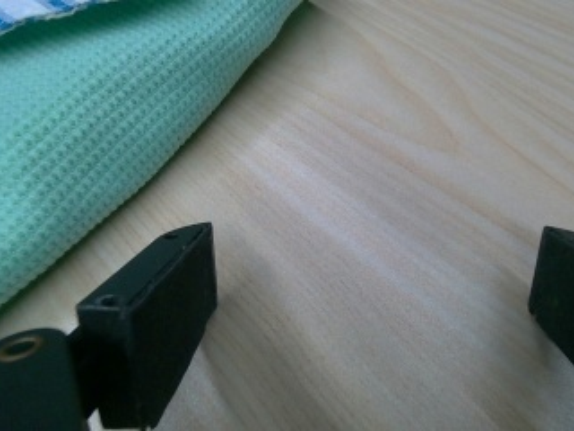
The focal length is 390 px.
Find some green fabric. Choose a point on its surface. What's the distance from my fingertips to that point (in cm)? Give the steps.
Where the fingertips would meet: at (365, 238), depth ≈ 11.2 cm
Green fabric: at (88, 92), depth ≈ 10.4 cm
Forward = object depth - fingertip depth = 10.4 - 11.2 = -0.8 cm
Right of the fingertips ≈ -7.5 cm
Down from the fingertips ≈ -4.0 cm
Distance = √(forward² + right² + down²) = √((-0.8)² + (-7.5)² + (-4.0)²) = 8.5 cm
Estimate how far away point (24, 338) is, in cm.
5.5
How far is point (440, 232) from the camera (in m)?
0.11
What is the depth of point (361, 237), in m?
0.11
